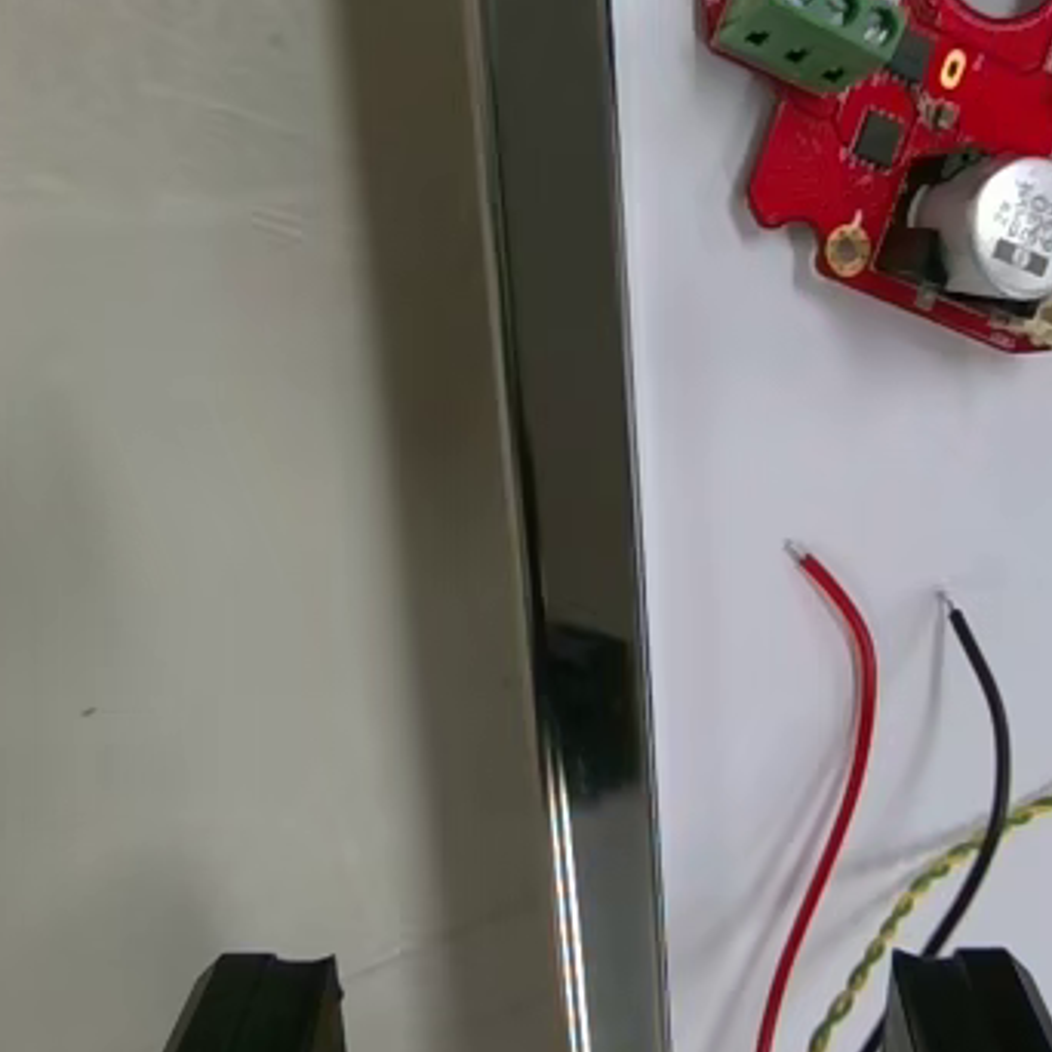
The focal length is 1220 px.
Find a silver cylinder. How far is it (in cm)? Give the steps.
Position in the image: (1028, 226)
Opposite edges: (999, 161), (999, 296)
Apparent size = 296 - 161 = 135 px
Physical size ≈ 1.4 cm
Depth = focal length × physical size / apparent size = 1220 × 1.4 / 135 = 12.7 cm
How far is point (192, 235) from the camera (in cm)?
12.1
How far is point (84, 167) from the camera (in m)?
0.116
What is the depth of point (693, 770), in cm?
16.2
